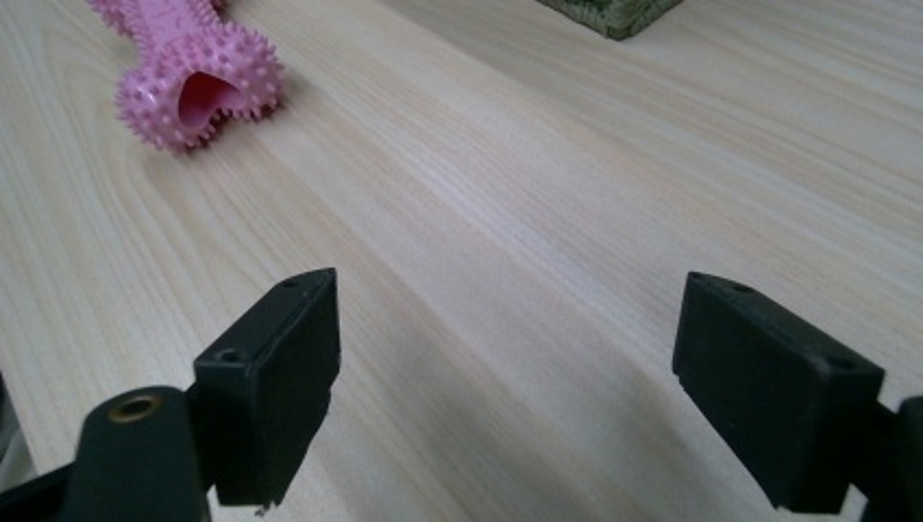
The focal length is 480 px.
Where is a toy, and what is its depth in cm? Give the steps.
Location: (190, 66)
Edges: (125, 76), (281, 76)
Size in pixels = 281 - 125 = 156 px
Actual size ~ 5.2 cm
Depth = focal length * actual size / size in pixels = 480 * 5.2 / 156 = 16.0 cm
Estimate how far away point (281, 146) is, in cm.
17.7
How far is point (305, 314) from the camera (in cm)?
7.5
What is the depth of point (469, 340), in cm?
13.1
